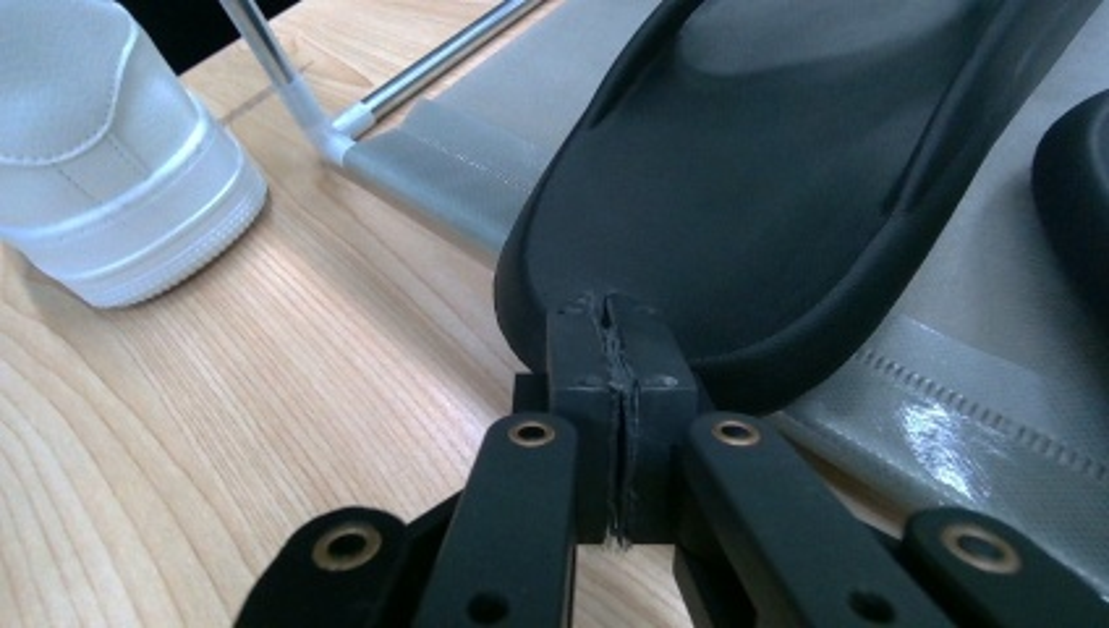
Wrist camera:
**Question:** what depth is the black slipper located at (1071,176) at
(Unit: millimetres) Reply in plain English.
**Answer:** I'd estimate 132 millimeters.

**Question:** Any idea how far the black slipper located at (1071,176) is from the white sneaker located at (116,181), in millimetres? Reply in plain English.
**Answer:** roughly 262 millimeters

